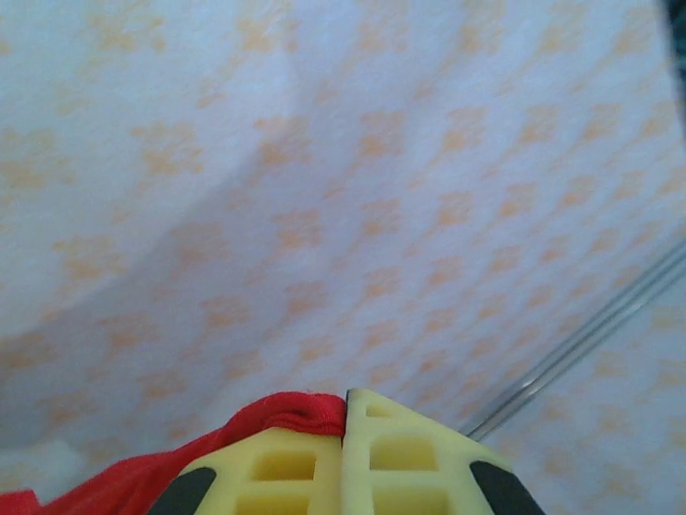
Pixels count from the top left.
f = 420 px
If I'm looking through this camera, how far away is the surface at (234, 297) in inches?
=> 17.6
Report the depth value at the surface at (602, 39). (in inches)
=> 16.7
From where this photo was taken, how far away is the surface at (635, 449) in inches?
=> 26.9
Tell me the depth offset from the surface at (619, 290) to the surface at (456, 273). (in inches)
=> -7.7
